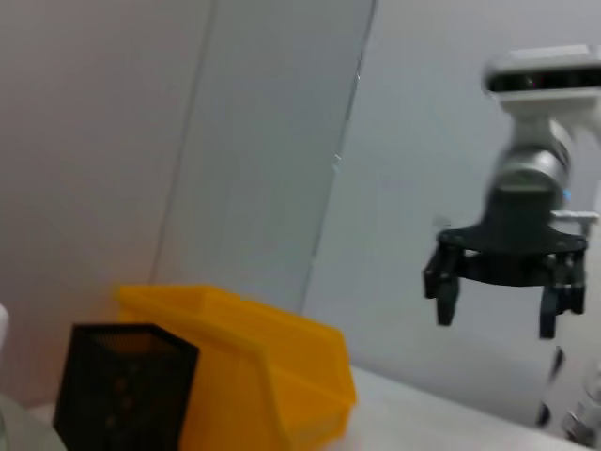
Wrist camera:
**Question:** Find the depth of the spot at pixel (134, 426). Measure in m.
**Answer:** It's roughly 0.416 meters from the lens.

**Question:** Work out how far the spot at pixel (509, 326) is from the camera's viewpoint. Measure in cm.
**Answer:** 87.0 centimeters from the camera.

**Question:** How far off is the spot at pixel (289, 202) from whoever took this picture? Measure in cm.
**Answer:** Its depth is about 87.3 centimeters.

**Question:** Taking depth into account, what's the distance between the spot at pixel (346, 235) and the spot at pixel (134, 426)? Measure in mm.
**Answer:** Close to 610 millimeters.

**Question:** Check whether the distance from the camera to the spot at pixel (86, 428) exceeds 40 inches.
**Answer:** No

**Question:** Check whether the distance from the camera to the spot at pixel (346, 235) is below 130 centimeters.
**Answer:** Yes

